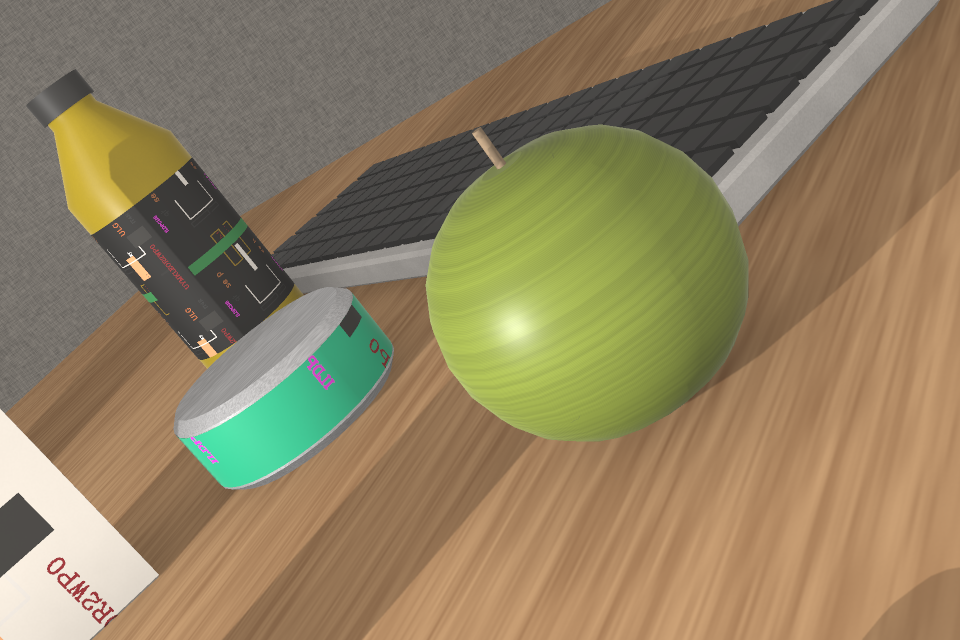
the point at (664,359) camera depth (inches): 9.6
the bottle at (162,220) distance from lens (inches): 21.6
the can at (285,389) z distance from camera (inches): 15.6
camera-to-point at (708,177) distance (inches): 10.3
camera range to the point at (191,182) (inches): 22.0
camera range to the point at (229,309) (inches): 22.2
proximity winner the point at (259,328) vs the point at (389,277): point at (259,328)
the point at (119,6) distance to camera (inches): 134.1
